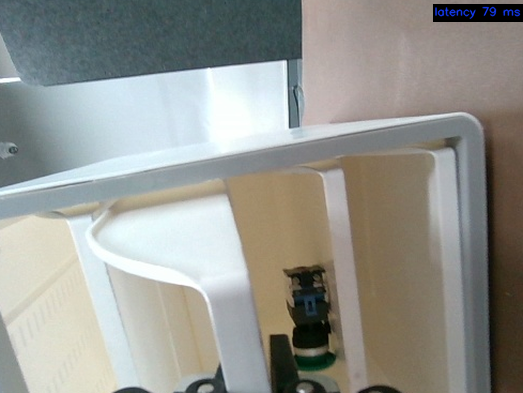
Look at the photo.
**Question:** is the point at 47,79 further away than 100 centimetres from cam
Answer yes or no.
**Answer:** Yes

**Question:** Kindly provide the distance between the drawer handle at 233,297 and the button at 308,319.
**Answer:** 20.7 centimetres

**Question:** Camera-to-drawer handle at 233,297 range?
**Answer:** 12.0 centimetres

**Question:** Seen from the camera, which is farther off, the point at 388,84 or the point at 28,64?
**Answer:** The point at 28,64

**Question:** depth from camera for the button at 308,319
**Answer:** 31.2 centimetres

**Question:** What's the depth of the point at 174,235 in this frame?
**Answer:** 16.4 centimetres

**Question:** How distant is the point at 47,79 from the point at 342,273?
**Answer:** 281.0 centimetres

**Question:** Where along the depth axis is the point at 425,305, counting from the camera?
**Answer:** 28.5 centimetres

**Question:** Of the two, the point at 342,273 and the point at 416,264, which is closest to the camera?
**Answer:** The point at 342,273

